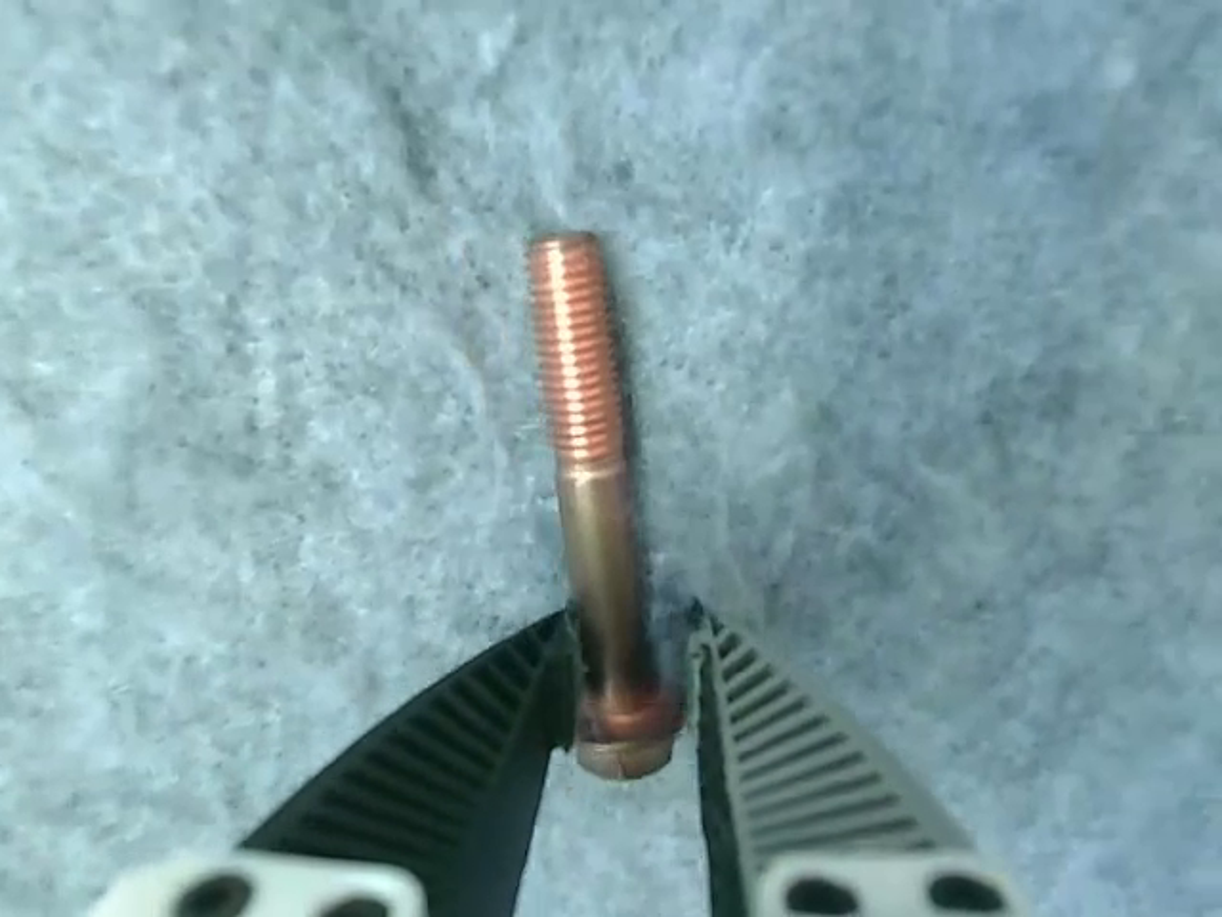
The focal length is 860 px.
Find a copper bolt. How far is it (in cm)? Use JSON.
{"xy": [625, 711], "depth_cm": 12.0}
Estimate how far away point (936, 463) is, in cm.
12.7
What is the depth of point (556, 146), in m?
0.100
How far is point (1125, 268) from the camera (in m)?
0.118
